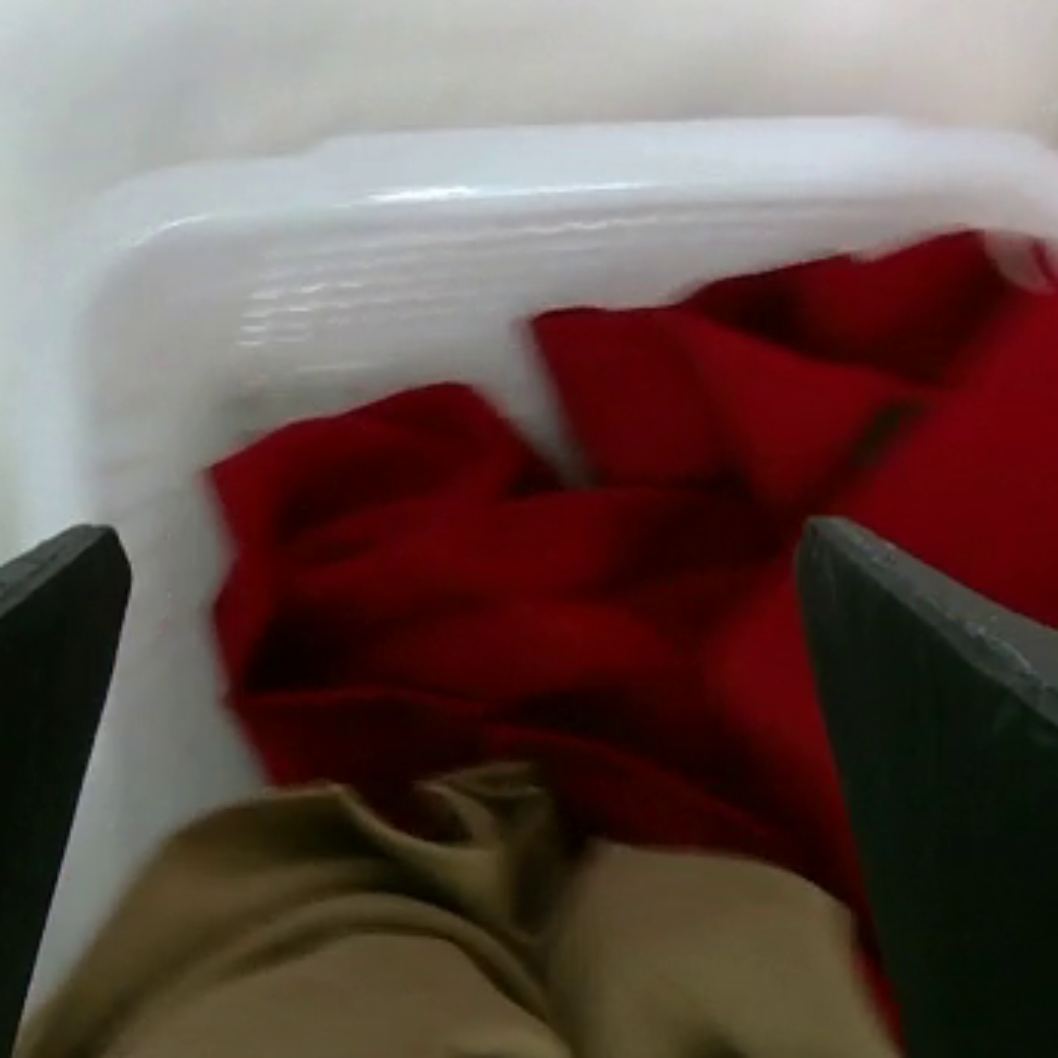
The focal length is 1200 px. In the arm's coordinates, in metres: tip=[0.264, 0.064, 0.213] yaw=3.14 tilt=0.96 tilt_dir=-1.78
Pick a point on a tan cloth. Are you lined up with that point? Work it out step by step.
Tan cloth: pixel (233, 1001)
Where the gripper would land if lowered vertically: (279, 489)
Offset right in the picture ~ -0.021 m
Offset up in the picture ~ -0.079 m
Picture right, in the arm's axes = (cos(yaw), sin(yaw)) = (cos(3.14), sin(3.14)) = (-1.000, 0.002)
Picture up, in the arm's axes = (-sin(yaw), cos(yaw)) = (-0.002, -1.000)
Move = offset right * picture right + offset up * picture up = -0.021 * (-1.000, 0.002) + (-0.079) * (-0.002, -1.000) = (0.021, 0.079) m
Target = tip + move = (0.264, 0.064) + (0.021, 0.079) = (0.285, 0.143) m
Length of the move = sqrt(0.021**2 + 0.079**2) = 0.082 m
Lined up (within 0.02 m)? 0.082 >= 0.02, so no
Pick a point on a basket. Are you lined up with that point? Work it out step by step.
Basket: pixel (233, 300)
Where the gripper would land if lowered vertically: (279, 489)
Offset right in the picture ~ -0.008 m
Offset up in the picture ~ 0.050 m
Picture right, in the arm's axes = (cos(yaw), sin(yaw)) = (cos(3.14), sin(3.14)) = (-1.000, 0.002)
Picture up, in the arm's axes = (-sin(yaw), cos(yaw)) = (-0.002, -1.000)
Move = offset right * picture right + offset up * picture up = -0.008 * (-1.000, 0.002) + 0.050 * (-0.002, -1.000) = (0.008, -0.050) m
Target = tip + move = (0.264, 0.064) + (0.008, -0.050) = (0.272, 0.014) m
Length of the move = sqrt(0.008**2 + (-0.050)**2) = 0.051 m
Lined up (within 0.02 m)? 0.051 >= 0.02, so no
